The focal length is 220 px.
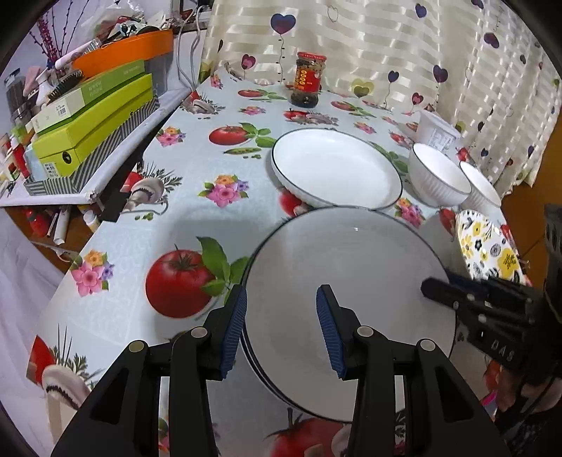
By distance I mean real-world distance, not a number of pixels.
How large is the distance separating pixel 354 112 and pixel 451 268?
444mm

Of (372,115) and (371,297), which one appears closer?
(371,297)

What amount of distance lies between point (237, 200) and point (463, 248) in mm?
314

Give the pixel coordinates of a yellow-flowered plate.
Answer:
[489,246]

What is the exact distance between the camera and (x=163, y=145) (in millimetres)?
292

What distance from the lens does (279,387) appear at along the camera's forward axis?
10.8 cm

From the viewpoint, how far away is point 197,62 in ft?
1.48

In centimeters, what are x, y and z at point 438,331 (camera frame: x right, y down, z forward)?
(12.5, 7.5, 12.3)

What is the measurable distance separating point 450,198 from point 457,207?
11.2 centimetres

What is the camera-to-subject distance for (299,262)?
0.563ft

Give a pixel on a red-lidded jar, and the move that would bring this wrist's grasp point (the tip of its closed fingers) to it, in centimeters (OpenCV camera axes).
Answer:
(307, 79), offset (6.1, -37.5, 24.8)

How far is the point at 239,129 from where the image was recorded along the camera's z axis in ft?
1.10

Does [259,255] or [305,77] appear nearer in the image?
[259,255]

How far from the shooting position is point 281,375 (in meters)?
0.12

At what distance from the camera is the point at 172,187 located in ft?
0.79

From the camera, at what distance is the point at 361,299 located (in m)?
0.17

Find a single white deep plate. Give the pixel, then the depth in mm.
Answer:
(334,165), 298 mm

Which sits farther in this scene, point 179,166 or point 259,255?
point 179,166

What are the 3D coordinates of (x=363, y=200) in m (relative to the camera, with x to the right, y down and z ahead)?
(0.108, -0.045, 0.260)

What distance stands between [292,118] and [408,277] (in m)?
0.36

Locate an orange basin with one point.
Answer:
(125, 53)

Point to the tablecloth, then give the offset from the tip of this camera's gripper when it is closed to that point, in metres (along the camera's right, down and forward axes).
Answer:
(182, 210), offset (-0.107, -0.063, 0.091)
